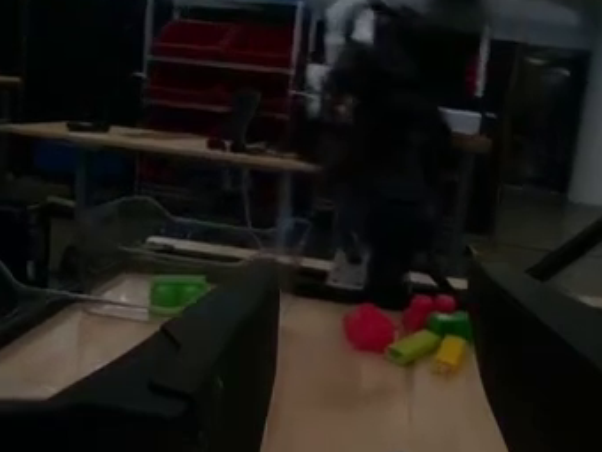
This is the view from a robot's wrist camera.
1. How much is the width of the red block located at (x=369, y=327) (centimetres)?
5 centimeters
